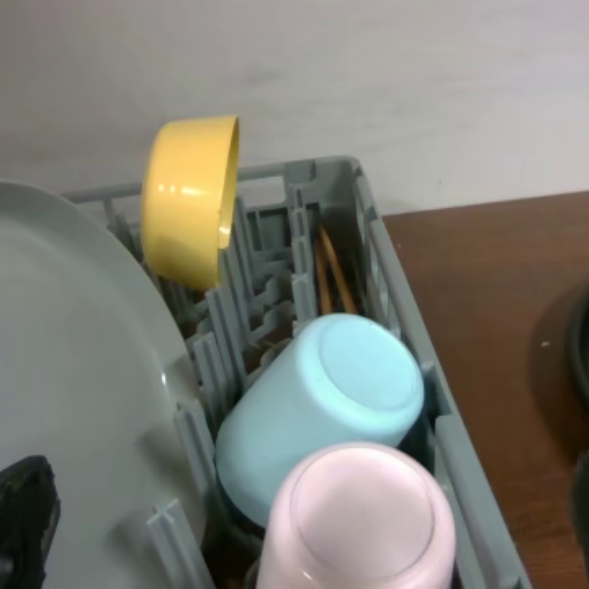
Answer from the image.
[request] Quick one: fingertip distance to the white plate at <23, 357> in centimetres? Round it.
[reply] 17
